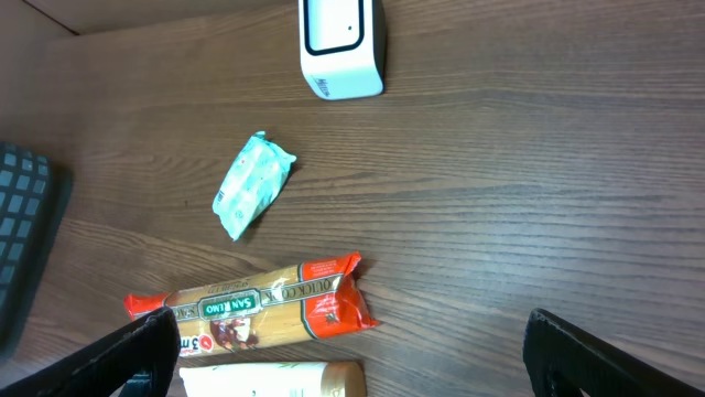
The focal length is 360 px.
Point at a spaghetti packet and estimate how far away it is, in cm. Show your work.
Pixel: (297, 303)
Edges: (244, 277), (257, 348)
Size in the image = sqrt((257 - 244)**2 + (348 - 277)**2) = 72 px
Real size ~ 7.5 cm
Distance from the camera = focal length * real size / size in the image = 360 * 7.5 / 72 = 37.5 cm
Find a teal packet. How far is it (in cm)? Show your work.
Pixel: (256, 178)
Edges: (223, 223), (278, 146)
Size in the image = sqrt((278 - 223)**2 + (223 - 146)**2) = 95 px
Real size ~ 11.9 cm
Distance from the camera = focal length * real size / size in the image = 360 * 11.9 / 95 = 45.1 cm
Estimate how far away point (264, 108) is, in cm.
49.8
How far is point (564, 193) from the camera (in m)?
0.326
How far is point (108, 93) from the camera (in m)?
0.665
